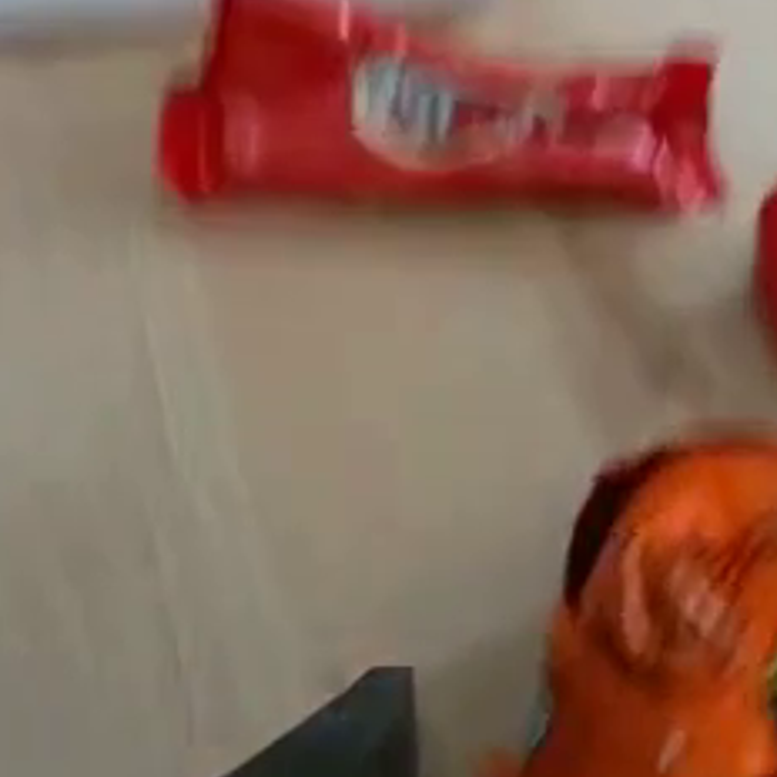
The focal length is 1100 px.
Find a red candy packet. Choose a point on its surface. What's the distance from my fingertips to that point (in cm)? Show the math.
Where the fingertips would meet: at (661, 725), depth: about 10.9 cm
Red candy packet: at (339, 108), depth: about 16.3 cm
Forward = object depth - fingertip depth = 16.3 - 10.9 = 5.4 cm
Right of the fingertips: about -4.3 cm
Down from the fingertips: about -8.3 cm
Straight-line distance = sqrt(forward^2 + right^2 + down^2) = sqrt(5.4^2 + (-4.3)^2 + (-8.3)^2) = 10.8 cm
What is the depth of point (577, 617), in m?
0.10
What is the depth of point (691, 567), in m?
0.11
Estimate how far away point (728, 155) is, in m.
0.20
